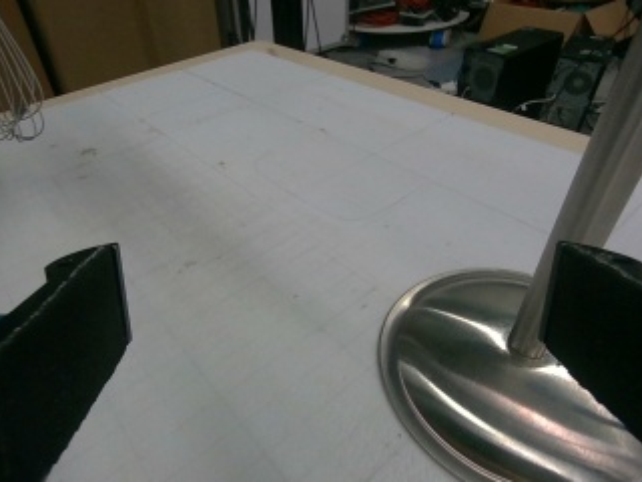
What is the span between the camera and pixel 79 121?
50.9cm

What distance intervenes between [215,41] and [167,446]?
7.090ft

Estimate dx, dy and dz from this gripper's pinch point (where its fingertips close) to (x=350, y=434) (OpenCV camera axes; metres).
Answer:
(0.014, 0.082, 0.092)

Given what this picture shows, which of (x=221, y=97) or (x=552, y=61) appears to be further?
(x=552, y=61)

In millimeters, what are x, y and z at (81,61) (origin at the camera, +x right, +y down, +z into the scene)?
(-966, -725, 1673)

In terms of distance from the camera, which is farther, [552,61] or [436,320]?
[552,61]

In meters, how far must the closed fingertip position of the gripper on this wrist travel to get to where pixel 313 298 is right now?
0.163

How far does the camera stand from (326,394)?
0.221 metres

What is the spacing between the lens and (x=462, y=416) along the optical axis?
20.3 cm

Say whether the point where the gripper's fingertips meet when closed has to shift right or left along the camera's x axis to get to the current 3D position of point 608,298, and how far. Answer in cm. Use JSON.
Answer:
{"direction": "right", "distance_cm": 5.1}

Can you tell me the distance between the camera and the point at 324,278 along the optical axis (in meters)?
0.287

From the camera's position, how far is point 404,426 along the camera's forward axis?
207 mm

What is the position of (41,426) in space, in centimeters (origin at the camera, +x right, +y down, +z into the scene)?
(-4.0, 2.7, 5.9)

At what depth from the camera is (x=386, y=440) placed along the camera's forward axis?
202 mm

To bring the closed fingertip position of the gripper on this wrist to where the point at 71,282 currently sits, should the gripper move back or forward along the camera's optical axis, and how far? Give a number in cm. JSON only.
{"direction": "back", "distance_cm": 4.4}

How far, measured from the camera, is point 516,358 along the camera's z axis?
221mm

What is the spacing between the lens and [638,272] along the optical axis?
80mm

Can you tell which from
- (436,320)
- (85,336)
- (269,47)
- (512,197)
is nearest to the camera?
(85,336)

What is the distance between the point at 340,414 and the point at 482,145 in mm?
301

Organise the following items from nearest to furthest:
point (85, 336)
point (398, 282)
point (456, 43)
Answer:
point (85, 336) → point (398, 282) → point (456, 43)

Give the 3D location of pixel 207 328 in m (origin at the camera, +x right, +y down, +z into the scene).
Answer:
(-0.068, 0.052, 0.257)

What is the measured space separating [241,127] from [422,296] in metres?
0.303

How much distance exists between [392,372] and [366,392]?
0.017 m

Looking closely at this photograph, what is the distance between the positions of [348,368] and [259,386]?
0.048 metres

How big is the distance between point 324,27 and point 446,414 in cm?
274.3

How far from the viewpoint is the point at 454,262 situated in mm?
293

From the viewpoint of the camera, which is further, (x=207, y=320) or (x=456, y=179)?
(x=456, y=179)
